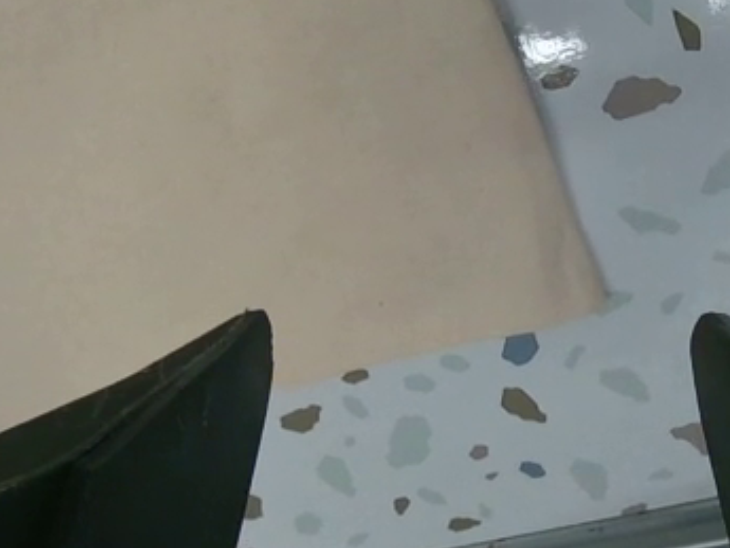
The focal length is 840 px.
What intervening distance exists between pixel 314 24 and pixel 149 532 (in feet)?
0.53

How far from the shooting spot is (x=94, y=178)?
0.27 metres

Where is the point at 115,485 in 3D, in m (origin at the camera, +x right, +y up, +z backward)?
(-0.026, -0.022, -0.093)

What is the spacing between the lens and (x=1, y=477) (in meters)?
0.08

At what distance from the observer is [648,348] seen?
0.866ft

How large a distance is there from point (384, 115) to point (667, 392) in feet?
0.44

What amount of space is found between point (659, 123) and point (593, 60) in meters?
0.03

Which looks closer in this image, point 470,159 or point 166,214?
point 470,159

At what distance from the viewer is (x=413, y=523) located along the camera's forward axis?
33.6 cm

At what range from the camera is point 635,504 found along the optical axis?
304 millimetres

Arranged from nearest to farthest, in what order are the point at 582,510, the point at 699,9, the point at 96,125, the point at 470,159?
1. the point at 699,9
2. the point at 470,159
3. the point at 96,125
4. the point at 582,510

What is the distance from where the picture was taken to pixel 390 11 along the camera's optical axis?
0.728 ft

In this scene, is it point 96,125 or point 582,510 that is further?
point 582,510

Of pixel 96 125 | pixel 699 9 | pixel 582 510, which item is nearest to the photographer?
pixel 699 9

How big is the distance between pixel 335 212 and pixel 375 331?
4.6 centimetres

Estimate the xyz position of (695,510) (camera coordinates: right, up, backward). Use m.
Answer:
(0.122, -0.088, -0.299)

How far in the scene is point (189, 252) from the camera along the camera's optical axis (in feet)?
0.93

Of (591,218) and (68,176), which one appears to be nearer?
(591,218)

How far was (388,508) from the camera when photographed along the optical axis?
334 millimetres

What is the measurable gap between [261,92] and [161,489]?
0.524ft

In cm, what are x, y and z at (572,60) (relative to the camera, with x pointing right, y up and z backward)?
(5.6, 5.8, -21.9)

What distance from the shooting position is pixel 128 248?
11.30 inches

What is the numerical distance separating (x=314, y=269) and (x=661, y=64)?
12.6cm
